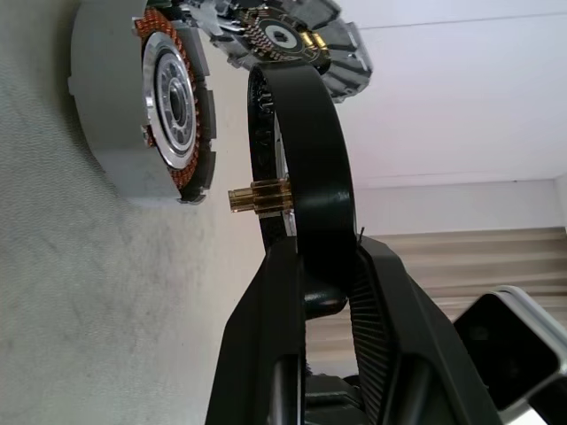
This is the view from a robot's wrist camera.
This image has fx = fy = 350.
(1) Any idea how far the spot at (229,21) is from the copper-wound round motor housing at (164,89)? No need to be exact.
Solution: ~5 cm
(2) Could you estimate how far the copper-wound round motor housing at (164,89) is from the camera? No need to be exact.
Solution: ~15 cm
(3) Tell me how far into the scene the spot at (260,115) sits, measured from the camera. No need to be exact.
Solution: ~15 cm
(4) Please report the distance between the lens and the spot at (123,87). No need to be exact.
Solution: ~12 cm
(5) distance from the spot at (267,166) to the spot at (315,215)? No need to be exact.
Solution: ~8 cm
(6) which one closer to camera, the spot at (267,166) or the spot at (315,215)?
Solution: the spot at (315,215)
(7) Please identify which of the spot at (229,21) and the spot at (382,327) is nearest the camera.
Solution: the spot at (382,327)
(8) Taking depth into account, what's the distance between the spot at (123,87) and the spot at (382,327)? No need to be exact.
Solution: ~12 cm
